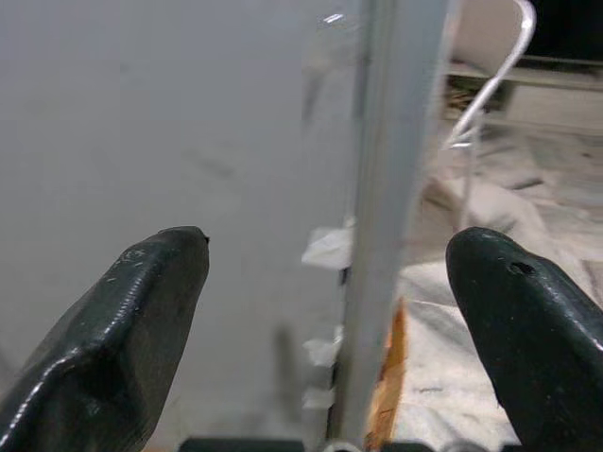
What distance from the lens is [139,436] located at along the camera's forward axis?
0.222 feet

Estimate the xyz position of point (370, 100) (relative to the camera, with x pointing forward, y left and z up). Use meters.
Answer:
(0.215, -0.039, 0.070)

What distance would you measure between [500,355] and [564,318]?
20 millimetres

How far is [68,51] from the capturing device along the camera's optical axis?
8.68 inches

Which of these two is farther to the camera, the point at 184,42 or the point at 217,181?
the point at 217,181

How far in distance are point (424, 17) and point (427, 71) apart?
0.03 metres

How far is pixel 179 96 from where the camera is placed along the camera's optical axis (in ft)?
0.74

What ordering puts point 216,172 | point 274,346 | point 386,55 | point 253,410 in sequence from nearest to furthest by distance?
point 386,55
point 216,172
point 274,346
point 253,410

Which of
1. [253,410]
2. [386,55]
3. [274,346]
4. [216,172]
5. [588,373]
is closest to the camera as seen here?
[588,373]

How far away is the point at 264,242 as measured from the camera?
288 millimetres

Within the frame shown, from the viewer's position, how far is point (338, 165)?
241 millimetres

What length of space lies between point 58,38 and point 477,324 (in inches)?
9.99

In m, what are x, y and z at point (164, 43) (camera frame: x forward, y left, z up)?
(0.209, 0.074, 0.099)

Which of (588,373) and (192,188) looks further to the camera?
(192,188)

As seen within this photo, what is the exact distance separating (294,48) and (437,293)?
108.1 centimetres

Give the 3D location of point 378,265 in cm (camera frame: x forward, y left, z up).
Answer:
(28.9, -5.8, -2.9)

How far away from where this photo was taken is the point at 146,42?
0.689ft

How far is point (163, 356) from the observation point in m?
0.07

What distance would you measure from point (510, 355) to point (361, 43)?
17.1 cm

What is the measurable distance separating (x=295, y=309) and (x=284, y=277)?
0.127 feet

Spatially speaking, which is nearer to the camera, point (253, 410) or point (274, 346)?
point (274, 346)

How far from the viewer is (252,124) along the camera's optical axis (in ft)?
0.76

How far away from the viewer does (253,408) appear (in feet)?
1.46
